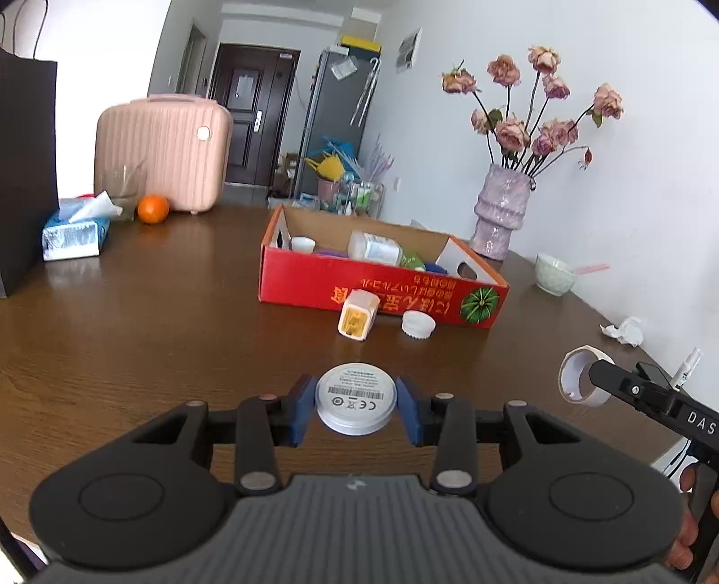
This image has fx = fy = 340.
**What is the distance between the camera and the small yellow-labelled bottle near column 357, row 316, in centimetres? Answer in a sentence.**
The estimated depth of the small yellow-labelled bottle near column 357, row 316 from the camera is 35.6 cm.

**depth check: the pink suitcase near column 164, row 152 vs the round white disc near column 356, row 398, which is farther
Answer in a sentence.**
Of the pink suitcase near column 164, row 152 and the round white disc near column 356, row 398, the one farther from the camera is the pink suitcase.

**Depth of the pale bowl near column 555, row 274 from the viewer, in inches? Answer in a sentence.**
The range from the camera to the pale bowl near column 555, row 274 is 26.0 in.

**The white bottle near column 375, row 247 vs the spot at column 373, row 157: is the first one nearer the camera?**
yep

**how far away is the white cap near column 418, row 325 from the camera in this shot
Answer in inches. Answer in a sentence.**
From the lens, the white cap near column 418, row 325 is about 15.5 in away.

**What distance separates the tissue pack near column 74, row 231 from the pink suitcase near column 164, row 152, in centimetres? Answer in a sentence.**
The tissue pack near column 74, row 231 and the pink suitcase near column 164, row 152 sit about 27.3 cm from each other.

